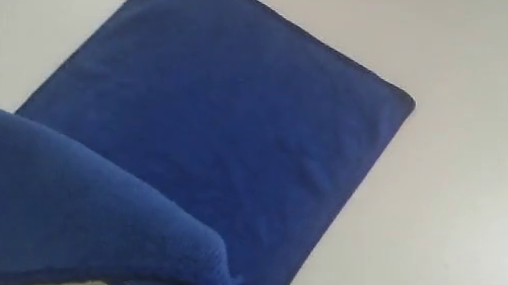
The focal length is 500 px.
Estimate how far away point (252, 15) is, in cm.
50.2
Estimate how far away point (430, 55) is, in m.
0.508
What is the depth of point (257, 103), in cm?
47.3
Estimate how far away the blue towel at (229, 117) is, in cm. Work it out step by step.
Actual size: about 29.1 cm
Endpoints: (107, 20), (341, 206)
Apparent size = sqrt((341 - 107)^2 + (206 - 20)^2) = 299 px
Depth = focal length * actual size / apparent size = 500 * 29.1 / 299 = 48.7 cm
